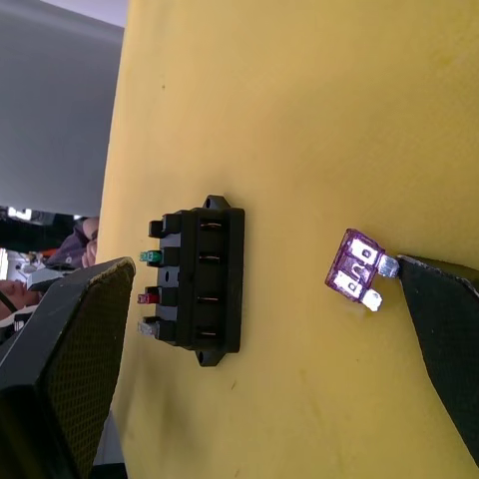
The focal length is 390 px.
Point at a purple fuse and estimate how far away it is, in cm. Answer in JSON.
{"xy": [361, 258], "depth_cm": 10.5}
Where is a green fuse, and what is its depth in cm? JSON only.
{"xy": [150, 256], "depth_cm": 18.3}
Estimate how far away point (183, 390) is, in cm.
21.6
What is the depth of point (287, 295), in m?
0.137
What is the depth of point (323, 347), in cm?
11.7
